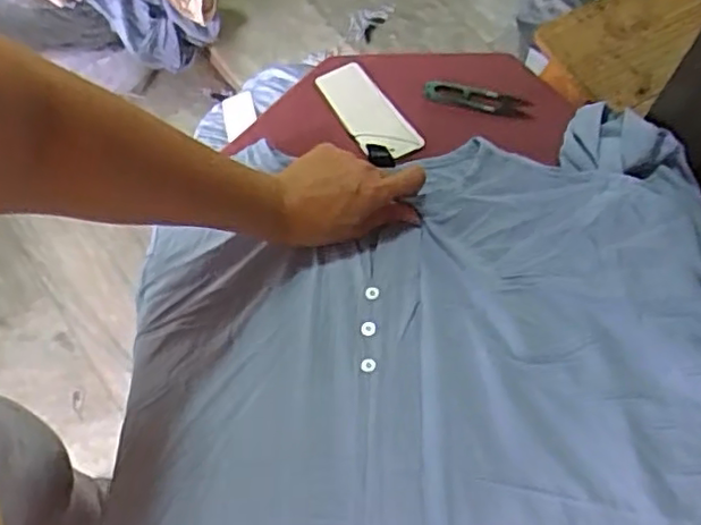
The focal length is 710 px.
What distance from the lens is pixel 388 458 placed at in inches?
20.29

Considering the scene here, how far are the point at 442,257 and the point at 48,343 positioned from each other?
105.3cm

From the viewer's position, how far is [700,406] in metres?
0.519

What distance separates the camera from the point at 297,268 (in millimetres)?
581

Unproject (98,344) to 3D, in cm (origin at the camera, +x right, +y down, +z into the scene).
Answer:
(-49.6, 16.1, 139.1)

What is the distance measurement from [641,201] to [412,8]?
142.3cm

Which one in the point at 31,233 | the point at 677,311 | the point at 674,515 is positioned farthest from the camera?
the point at 31,233

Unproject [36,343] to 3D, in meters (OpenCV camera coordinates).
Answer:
(-0.614, 0.158, 1.384)

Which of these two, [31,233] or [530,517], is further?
[31,233]

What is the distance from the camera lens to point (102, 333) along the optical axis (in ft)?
4.616

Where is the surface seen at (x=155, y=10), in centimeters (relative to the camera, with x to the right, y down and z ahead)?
(-38.2, -49.5, 139.4)

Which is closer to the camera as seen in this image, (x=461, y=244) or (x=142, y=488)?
(x=142, y=488)

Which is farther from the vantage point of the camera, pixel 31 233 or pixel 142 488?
pixel 31 233

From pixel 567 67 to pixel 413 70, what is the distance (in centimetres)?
54.1

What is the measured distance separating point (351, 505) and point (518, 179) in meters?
0.306

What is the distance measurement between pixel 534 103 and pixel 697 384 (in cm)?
28.7

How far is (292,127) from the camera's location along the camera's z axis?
2.186ft

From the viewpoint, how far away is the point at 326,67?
682mm

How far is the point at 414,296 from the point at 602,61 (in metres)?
0.726

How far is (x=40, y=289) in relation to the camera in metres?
1.427

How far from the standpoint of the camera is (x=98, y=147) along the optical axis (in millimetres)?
389

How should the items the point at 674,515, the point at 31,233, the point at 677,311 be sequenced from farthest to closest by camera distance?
the point at 31,233
the point at 677,311
the point at 674,515

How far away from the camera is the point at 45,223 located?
4.903ft
